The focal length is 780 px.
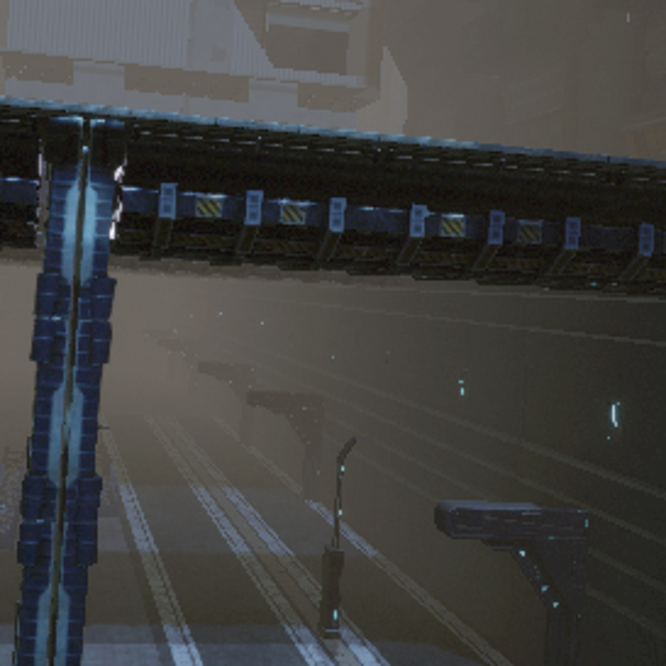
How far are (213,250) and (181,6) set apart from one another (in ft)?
143

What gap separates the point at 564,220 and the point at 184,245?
623 cm

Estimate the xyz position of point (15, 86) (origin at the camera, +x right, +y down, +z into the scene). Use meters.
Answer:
(-20.57, -16.08, 46.59)

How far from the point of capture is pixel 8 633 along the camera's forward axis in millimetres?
20320

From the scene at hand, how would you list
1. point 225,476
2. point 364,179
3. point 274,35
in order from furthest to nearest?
point 274,35, point 225,476, point 364,179

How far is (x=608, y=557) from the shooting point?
20360 mm

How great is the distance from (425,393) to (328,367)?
377 inches

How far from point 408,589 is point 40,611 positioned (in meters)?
18.6

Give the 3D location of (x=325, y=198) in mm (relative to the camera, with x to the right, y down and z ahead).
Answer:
(-203, -2154, 12461)

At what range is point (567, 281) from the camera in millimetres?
14824

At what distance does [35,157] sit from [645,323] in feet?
46.2

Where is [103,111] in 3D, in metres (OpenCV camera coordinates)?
(-3.24, -3.14, 10.38)

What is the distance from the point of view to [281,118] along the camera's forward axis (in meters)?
53.2

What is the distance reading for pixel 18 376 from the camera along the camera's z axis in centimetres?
6831

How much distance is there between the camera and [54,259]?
10.9 m

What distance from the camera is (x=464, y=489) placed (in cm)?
2596

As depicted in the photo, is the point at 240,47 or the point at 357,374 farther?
the point at 240,47

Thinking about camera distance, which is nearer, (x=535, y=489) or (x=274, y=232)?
(x=274, y=232)

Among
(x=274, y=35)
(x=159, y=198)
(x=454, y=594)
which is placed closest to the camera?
(x=159, y=198)

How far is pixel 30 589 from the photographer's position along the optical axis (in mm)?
11168

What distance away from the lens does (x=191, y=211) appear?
11.6 metres

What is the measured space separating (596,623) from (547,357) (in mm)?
6357

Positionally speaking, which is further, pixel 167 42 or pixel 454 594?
pixel 167 42
